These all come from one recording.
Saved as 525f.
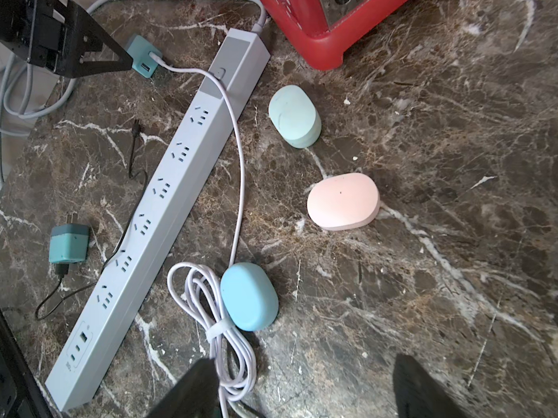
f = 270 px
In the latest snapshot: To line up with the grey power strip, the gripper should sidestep left.
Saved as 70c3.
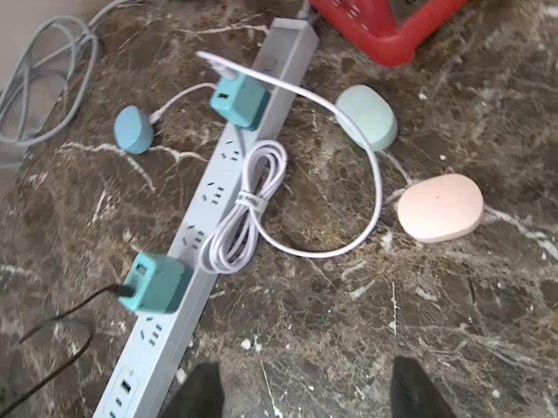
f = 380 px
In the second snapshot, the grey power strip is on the left.
